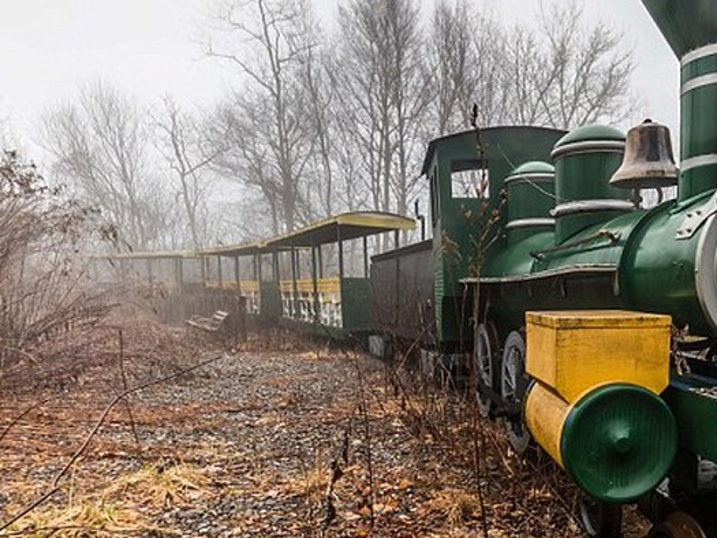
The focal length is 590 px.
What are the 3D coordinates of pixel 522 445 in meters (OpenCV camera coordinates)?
(1.26, 1.36, 4.26)

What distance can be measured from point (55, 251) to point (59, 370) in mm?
2224

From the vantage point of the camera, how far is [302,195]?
115ft

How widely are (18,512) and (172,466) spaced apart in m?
1.03

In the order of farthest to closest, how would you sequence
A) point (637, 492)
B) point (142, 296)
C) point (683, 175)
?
point (142, 296)
point (683, 175)
point (637, 492)

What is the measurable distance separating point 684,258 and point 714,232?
0.63 ft

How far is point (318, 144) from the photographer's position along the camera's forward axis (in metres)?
30.5

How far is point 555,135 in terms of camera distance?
665 centimetres

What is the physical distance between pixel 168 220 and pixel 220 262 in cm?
3798

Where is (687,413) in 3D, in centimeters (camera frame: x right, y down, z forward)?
(132, 57, 207)

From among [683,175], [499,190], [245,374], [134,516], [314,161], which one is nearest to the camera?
[683,175]

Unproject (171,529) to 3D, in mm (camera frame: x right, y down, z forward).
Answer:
(-975, 1475, 3524)

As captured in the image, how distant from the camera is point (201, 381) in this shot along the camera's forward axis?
917 centimetres

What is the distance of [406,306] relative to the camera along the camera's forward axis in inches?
316

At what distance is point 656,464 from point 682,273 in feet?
2.96

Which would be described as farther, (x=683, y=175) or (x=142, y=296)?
(x=142, y=296)

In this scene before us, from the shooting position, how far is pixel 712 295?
7.23ft

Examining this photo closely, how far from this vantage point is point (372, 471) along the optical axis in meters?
4.11

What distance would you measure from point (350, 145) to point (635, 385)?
28439 mm

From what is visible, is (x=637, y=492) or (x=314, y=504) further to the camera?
(x=314, y=504)

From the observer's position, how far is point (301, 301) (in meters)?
15.5

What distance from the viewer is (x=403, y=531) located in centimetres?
328

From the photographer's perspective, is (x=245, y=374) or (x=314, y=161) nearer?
(x=245, y=374)
